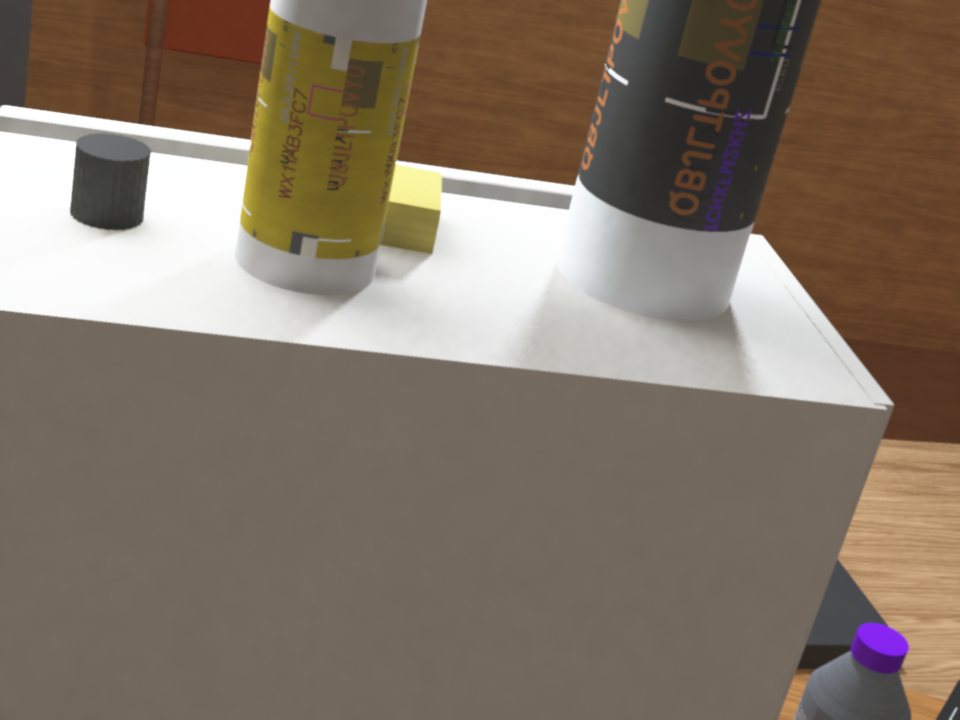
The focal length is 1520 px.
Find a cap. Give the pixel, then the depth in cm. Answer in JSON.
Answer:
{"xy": [109, 181], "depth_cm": 58.1}

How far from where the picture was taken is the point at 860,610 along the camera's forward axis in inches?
44.45

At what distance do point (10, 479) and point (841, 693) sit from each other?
1.713 ft

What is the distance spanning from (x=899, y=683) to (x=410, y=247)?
17.13 inches

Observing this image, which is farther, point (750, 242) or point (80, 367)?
point (750, 242)

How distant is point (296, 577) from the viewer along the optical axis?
58.4cm

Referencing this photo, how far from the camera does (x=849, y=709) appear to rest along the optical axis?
0.872 metres

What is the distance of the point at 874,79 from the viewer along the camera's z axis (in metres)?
3.520

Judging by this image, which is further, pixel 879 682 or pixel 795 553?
pixel 879 682

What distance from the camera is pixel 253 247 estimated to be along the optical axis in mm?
575

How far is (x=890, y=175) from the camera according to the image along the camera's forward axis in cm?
364.2

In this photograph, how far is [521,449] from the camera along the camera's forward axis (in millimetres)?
572

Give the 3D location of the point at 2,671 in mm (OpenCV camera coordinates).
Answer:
(-183, 119, 584)

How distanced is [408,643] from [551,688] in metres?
0.066

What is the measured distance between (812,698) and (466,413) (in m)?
0.421

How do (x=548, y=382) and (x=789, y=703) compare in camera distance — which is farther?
(x=789, y=703)

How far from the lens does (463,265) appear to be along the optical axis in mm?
630

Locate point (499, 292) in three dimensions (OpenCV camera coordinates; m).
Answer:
(0.008, -0.027, 0.613)
